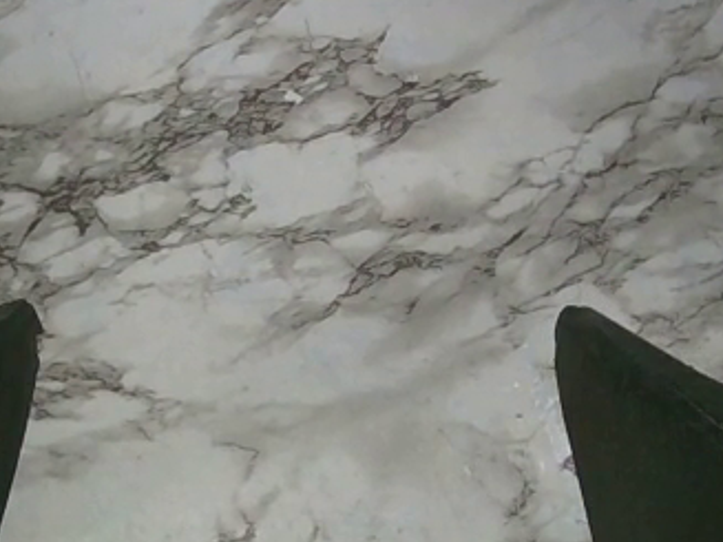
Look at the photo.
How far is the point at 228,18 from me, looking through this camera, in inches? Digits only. 16.1
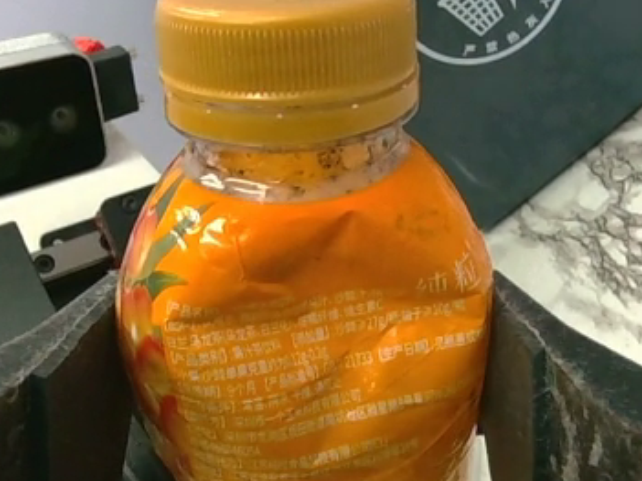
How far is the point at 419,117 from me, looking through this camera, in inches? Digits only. 20.7
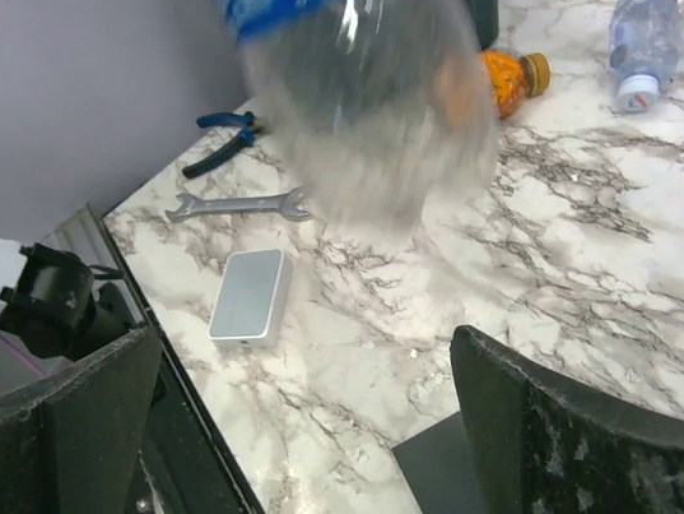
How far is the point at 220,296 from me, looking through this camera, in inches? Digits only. 20.1
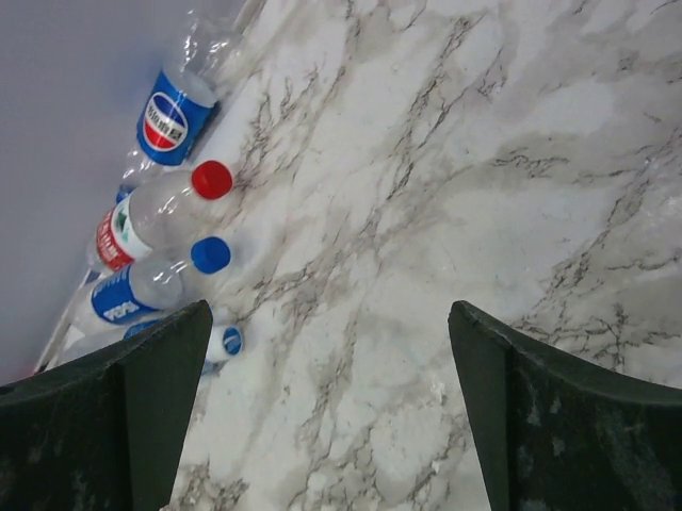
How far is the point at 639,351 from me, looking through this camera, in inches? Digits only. 8.2
